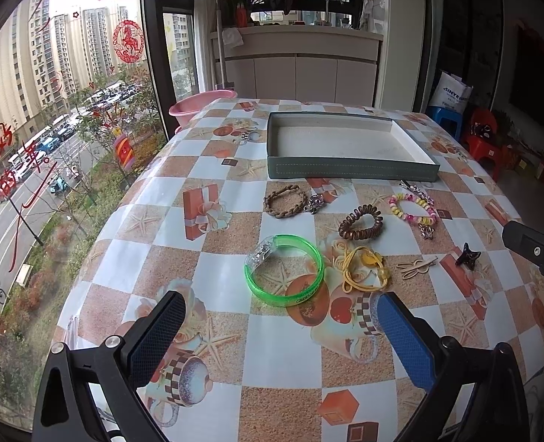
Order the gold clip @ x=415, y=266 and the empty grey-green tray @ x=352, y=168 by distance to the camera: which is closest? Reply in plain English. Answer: In this photo, of the gold clip @ x=415, y=266 and the empty grey-green tray @ x=352, y=168, the one closer to the camera is the gold clip.
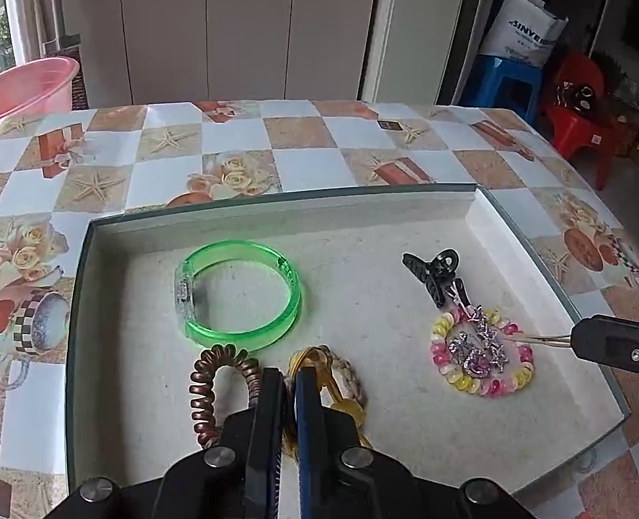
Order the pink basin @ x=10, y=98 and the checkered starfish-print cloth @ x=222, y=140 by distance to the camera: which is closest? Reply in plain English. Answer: In this photo, of the pink basin @ x=10, y=98 and the checkered starfish-print cloth @ x=222, y=140, the one closer to the camera is the checkered starfish-print cloth.
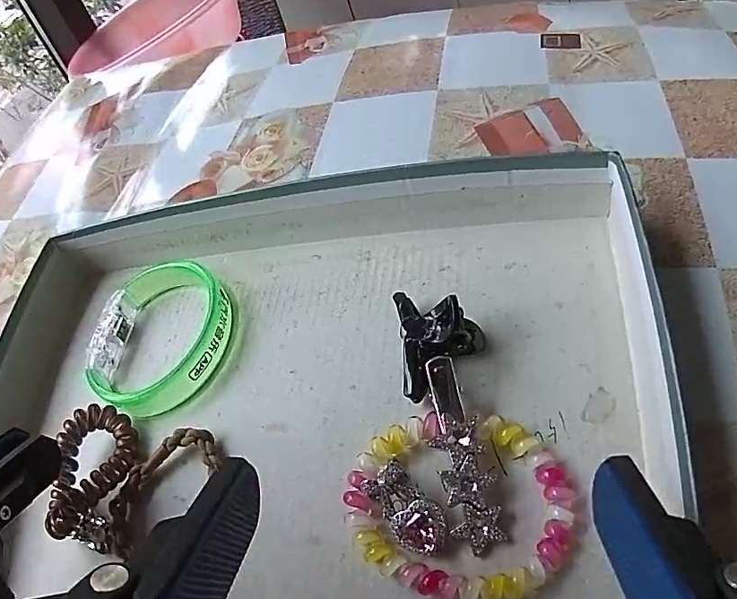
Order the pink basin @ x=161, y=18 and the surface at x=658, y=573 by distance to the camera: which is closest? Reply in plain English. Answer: In this photo, of the pink basin @ x=161, y=18 and the surface at x=658, y=573, the one closer to the camera is the surface at x=658, y=573.
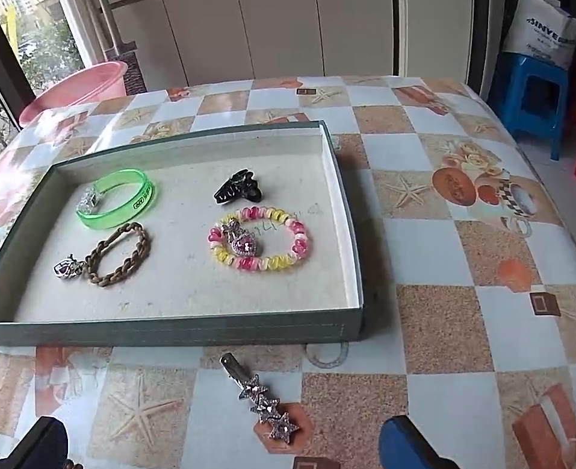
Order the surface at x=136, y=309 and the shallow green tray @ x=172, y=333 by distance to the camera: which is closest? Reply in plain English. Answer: In this photo, of the surface at x=136, y=309 and the shallow green tray @ x=172, y=333, the one closer to the camera is the shallow green tray @ x=172, y=333.
